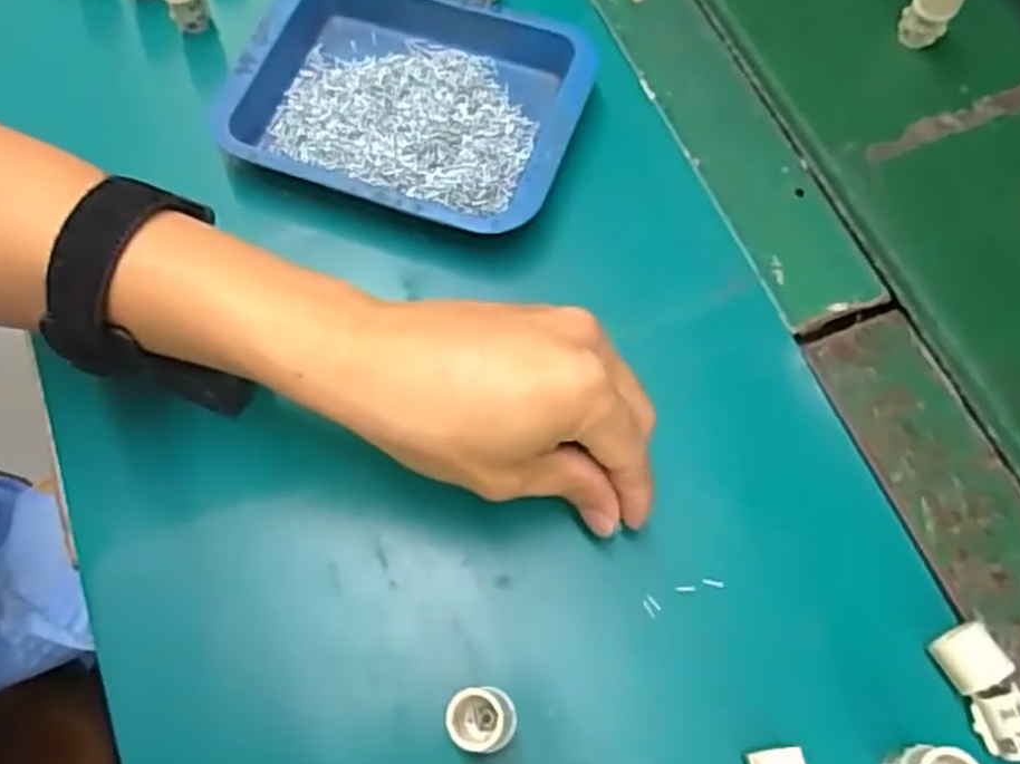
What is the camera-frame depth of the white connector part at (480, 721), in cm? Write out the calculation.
Edge pixels: (444, 721), (516, 721)
True size across the line of sight ≈ 2.5 cm
Size in pixels = 516 - 444 = 72 px
Focal length ≈ 840 px
Depth = focal length × true size / size in pixels = 840 × 2.5 / 72 = 29.2 cm
